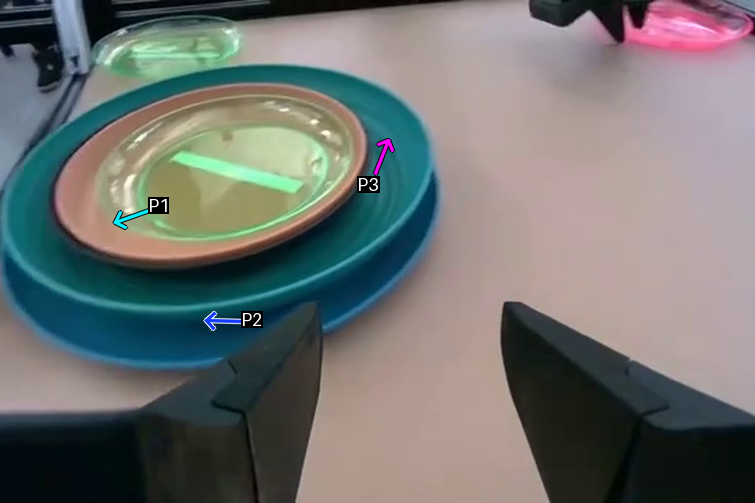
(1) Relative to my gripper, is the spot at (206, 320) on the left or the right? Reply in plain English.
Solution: Left!
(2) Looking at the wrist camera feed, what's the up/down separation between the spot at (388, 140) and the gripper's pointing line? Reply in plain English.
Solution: Offset is 1.9 cm up.
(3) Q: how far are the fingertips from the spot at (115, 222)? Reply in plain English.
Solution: The gap is 21.0 cm.
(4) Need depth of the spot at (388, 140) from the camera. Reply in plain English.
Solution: Its depth is about 30.9 cm.
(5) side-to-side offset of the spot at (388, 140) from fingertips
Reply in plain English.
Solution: That's 0.3 cm to the left.
